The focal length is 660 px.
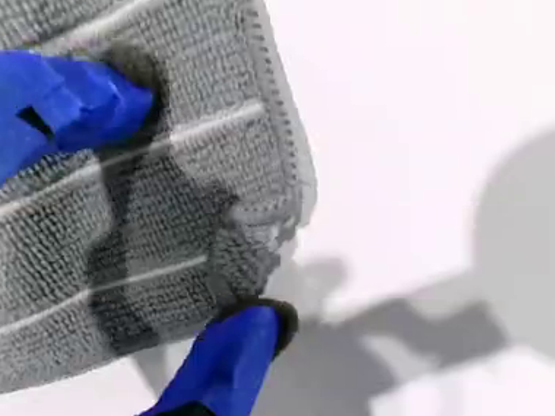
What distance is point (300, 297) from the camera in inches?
6.03

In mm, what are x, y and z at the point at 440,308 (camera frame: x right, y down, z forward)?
(36, 22, 142)

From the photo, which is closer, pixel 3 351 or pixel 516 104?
pixel 516 104

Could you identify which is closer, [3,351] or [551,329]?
[551,329]

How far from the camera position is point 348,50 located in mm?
132

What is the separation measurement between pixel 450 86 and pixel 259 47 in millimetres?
39

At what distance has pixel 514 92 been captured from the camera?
0.405 feet

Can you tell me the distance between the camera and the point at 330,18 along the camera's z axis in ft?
0.431

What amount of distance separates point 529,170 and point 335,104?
4.1cm

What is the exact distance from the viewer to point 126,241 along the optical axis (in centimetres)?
15.5

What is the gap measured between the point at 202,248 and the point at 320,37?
51 mm

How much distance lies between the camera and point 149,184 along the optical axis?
0.494 feet

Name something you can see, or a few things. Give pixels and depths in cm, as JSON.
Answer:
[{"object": "cloth", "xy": [101, 234], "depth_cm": 15.9}]

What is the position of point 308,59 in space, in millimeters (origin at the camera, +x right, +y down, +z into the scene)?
(6, -30, 135)

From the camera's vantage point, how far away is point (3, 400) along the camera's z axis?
19.6cm

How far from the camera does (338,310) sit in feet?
0.495

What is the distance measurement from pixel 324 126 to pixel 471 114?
0.030 meters
